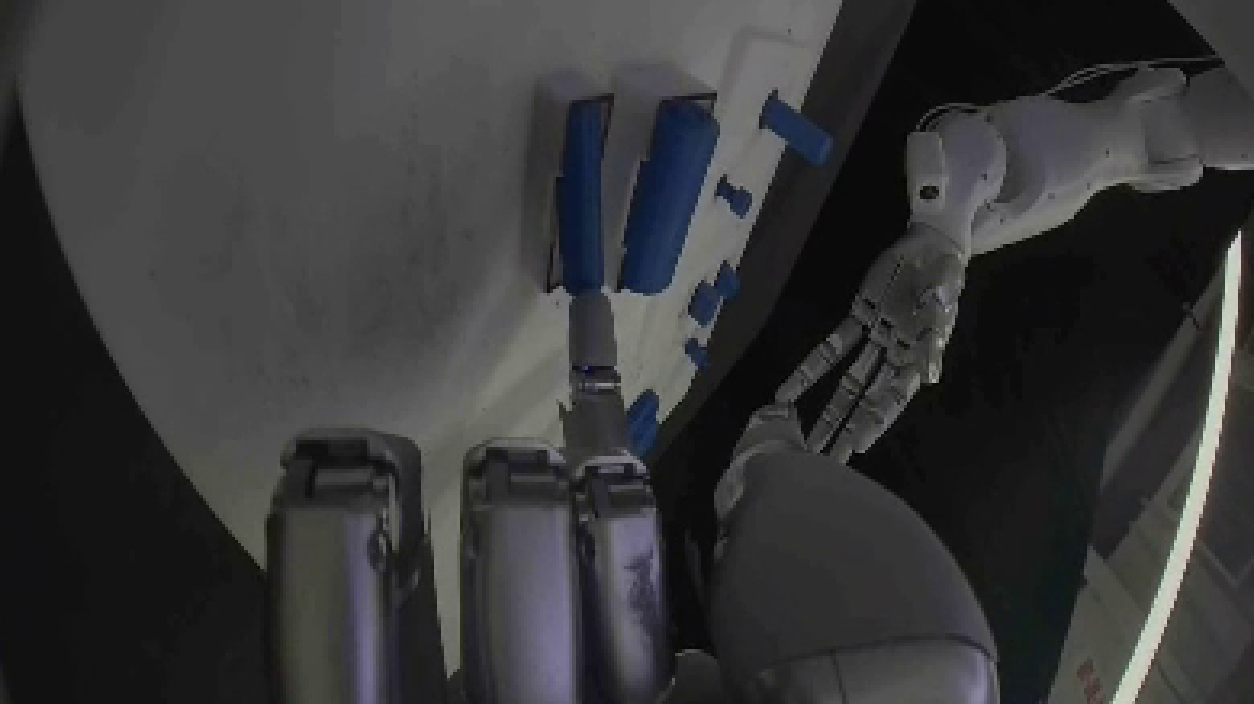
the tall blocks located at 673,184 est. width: 2.3 cm
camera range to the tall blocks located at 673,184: 14.9 cm
